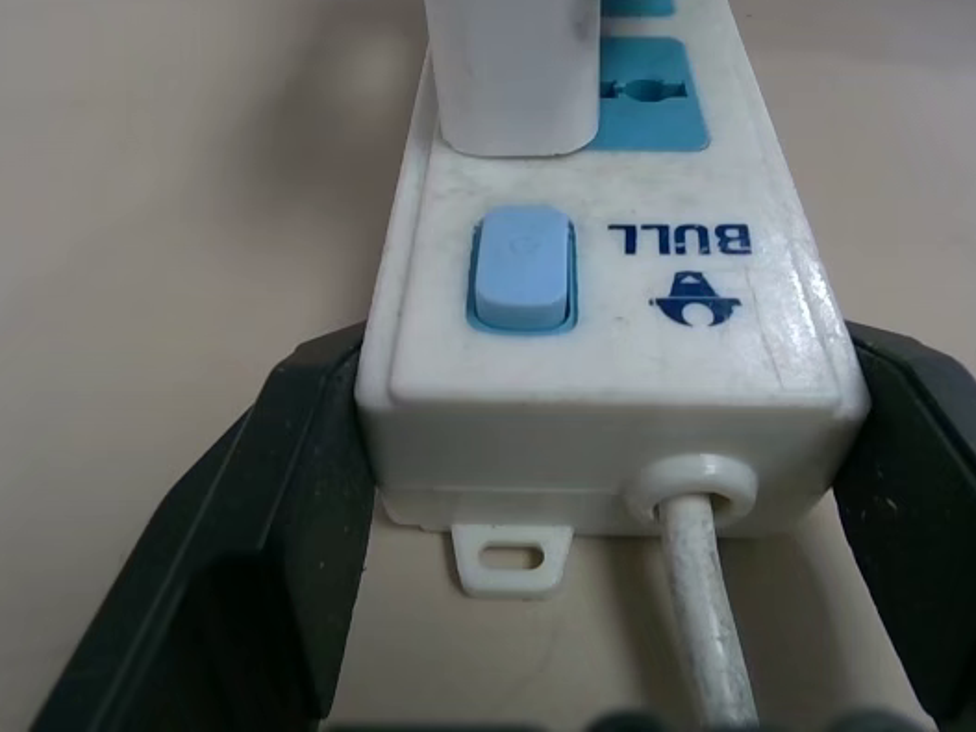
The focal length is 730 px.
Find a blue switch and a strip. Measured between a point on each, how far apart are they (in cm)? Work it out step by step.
Blue switch: at (525, 269), depth ≈ 8.7 cm
Strip: at (613, 304), depth ≈ 8.8 cm
Gap in the image plane ≈ 1.1 cm
Depth gap = 8.8 - 8.7 = 0.1 cm
Distance = √(gap in the image plane² + depth gap²) = √(1.1² + 0.1²) = 1.1 cm
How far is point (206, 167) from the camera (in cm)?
15.2
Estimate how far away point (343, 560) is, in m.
0.079
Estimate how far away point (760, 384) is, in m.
0.080
